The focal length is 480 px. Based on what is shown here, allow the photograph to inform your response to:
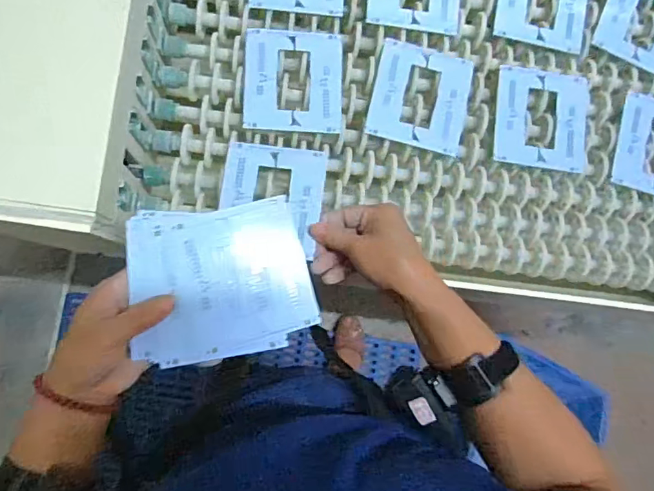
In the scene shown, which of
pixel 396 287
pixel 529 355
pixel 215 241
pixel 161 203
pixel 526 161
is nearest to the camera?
pixel 215 241

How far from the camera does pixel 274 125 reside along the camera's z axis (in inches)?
19.41

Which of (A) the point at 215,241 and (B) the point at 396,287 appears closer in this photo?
(A) the point at 215,241

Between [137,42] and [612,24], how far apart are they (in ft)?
1.711

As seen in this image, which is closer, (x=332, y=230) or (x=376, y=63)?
(x=332, y=230)

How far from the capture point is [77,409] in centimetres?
35.3

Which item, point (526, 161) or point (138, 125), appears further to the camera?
point (526, 161)

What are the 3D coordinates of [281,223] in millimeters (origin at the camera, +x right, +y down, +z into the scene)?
(-38, -18, 392)

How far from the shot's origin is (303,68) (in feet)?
1.681

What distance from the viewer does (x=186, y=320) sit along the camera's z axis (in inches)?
14.57

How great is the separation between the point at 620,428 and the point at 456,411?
1603 millimetres

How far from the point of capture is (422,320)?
1.398 feet

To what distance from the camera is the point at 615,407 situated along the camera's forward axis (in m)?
1.715

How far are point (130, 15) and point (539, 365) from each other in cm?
129.9

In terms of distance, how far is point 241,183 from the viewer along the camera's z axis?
0.477m

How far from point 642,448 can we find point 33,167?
1943 mm

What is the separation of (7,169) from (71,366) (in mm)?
164

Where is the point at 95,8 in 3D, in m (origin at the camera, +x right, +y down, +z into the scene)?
(-0.192, -0.196, 0.387)

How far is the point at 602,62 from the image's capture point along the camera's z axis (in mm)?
584

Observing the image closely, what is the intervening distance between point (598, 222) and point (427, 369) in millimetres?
280

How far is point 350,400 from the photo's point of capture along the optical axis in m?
0.448

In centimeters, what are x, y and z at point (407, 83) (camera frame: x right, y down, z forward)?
(8.5, -17.4, 52.7)

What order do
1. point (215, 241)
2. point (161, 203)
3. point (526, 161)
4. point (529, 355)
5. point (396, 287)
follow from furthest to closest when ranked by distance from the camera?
point (529, 355) > point (526, 161) > point (161, 203) > point (396, 287) > point (215, 241)
